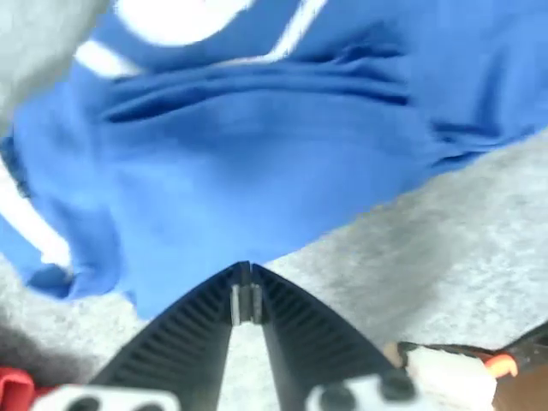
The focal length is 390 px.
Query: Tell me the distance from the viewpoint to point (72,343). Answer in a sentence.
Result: The z-distance from the camera to point (72,343) is 20.9 centimetres.
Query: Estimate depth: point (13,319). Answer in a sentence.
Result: The camera's distance to point (13,319) comes out to 19.6 centimetres.
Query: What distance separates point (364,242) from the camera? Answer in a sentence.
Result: The distance from the camera to point (364,242) is 19.5 centimetres.
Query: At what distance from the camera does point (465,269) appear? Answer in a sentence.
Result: Point (465,269) appears at a camera distance of 21.2 centimetres.
